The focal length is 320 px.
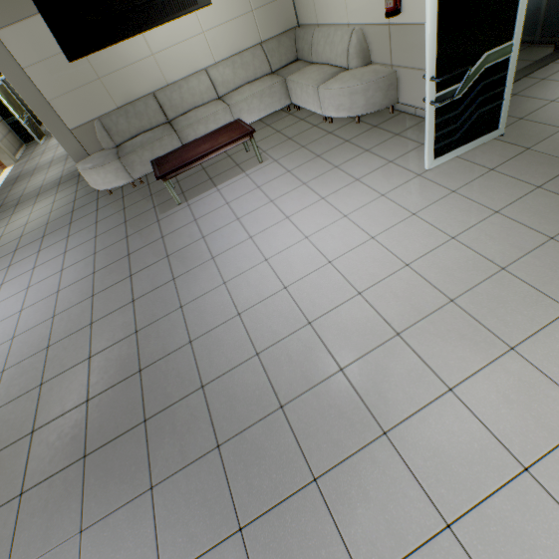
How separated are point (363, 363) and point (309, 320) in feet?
1.94

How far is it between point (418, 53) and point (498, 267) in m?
3.20

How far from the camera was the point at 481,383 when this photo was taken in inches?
77.9

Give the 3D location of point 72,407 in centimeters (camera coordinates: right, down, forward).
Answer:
(-181, 111, 289)

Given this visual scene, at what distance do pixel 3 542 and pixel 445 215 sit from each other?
14.1 ft

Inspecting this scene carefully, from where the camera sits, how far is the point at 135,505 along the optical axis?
2.17 m

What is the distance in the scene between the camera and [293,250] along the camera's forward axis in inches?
133

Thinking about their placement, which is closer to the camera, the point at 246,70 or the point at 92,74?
the point at 92,74

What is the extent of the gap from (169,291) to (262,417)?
1.87 metres

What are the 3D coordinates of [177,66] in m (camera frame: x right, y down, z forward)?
(-1.86, -3.92, 5.77)

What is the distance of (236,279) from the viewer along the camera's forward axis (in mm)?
3344

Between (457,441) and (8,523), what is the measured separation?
10.1 feet

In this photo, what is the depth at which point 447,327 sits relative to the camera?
2.28 metres

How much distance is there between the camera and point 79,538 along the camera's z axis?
2148 millimetres

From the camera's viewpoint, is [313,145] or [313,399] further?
[313,145]

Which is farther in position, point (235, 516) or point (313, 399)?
point (313, 399)

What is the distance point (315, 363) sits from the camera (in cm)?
243

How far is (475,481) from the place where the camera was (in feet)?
5.54

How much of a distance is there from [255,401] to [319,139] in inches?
163

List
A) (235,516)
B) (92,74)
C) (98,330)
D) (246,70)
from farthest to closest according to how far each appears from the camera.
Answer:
(246,70), (92,74), (98,330), (235,516)

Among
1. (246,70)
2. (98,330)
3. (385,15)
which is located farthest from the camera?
(246,70)

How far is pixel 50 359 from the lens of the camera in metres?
3.42

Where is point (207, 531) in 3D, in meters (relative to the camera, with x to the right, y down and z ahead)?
(-0.42, 1.47, 1.94)
